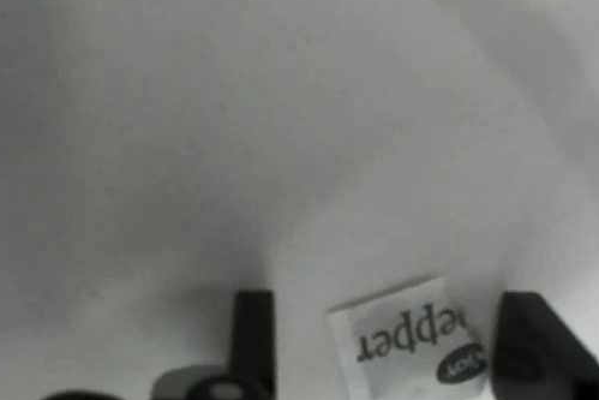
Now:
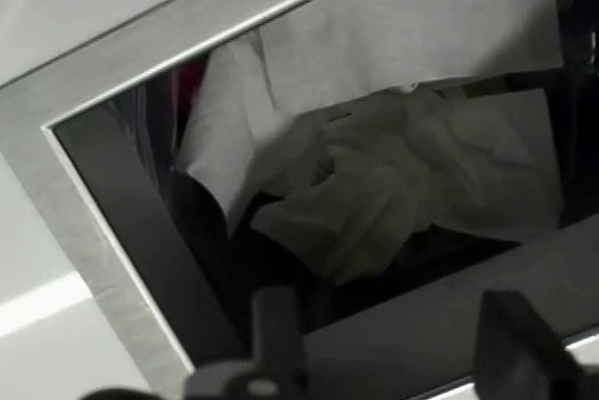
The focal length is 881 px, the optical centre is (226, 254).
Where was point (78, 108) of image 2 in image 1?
out of view
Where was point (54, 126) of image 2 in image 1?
out of view
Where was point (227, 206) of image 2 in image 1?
out of view
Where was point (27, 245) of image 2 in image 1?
out of view
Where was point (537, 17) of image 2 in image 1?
out of view
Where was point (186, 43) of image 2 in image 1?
out of view
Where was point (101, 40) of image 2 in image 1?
out of view
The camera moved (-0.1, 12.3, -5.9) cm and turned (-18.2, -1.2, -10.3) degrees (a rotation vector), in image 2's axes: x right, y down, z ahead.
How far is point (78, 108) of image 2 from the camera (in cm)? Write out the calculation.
Same point in image 1: out of view, so can't triangulate
Depth by eye ≈ 28.0 cm
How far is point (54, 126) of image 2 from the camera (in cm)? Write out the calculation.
Same point in image 1: out of view, so can't triangulate
Depth by eye ≈ 28.5 cm
